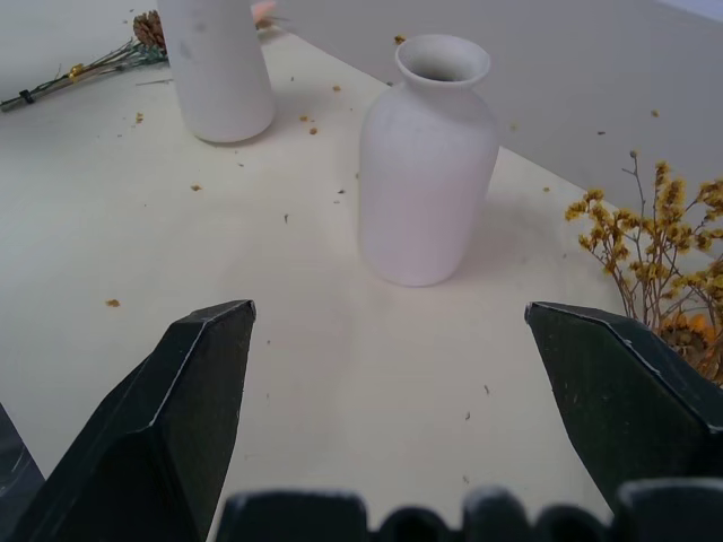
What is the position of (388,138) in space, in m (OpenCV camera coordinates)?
(0.017, -0.068, 0.227)

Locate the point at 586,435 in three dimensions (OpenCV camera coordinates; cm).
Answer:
(4.2, 3.0, 8.1)

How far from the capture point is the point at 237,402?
3.57 inches

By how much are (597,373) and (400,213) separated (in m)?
0.177

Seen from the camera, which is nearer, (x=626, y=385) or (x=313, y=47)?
(x=626, y=385)

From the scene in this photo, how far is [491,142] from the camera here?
0.226m

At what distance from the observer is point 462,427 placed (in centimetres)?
24.9

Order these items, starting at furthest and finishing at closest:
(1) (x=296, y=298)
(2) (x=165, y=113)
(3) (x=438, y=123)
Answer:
(2) (x=165, y=113) > (1) (x=296, y=298) > (3) (x=438, y=123)

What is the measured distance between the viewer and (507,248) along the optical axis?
0.330 metres

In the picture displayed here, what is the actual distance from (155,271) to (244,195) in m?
0.091

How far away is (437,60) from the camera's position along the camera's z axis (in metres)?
0.223

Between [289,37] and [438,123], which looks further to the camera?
[289,37]

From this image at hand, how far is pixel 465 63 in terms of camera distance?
0.216 m

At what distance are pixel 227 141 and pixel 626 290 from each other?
12.73 inches

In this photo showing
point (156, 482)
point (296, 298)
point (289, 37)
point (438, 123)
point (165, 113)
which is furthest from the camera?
point (289, 37)

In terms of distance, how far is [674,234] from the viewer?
272 millimetres

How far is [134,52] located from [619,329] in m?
0.515

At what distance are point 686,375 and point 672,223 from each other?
255 mm

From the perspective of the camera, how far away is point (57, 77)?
43.7 centimetres

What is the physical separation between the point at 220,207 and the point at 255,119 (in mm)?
87

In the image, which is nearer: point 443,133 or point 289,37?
point 443,133

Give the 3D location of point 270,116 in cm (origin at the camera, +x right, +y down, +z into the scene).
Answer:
(-7.3, -13.4, 38.6)

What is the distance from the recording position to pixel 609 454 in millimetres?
75
